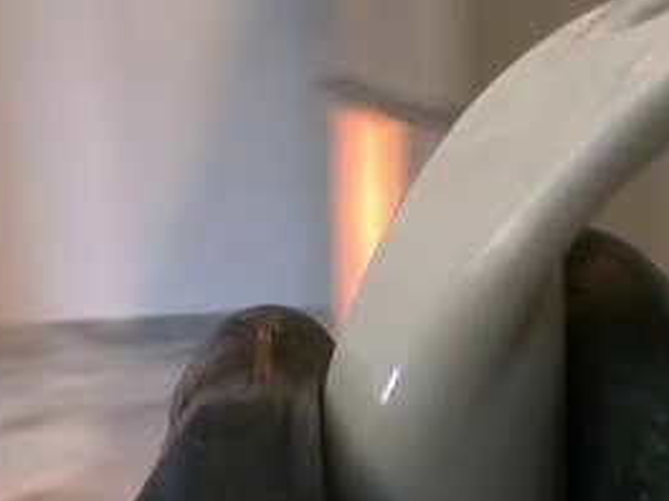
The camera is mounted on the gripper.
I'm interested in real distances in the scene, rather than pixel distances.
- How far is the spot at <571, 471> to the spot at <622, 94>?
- 2.6 centimeters
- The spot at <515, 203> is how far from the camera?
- 6.9 centimeters
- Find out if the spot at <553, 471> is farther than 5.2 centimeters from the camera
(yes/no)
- yes
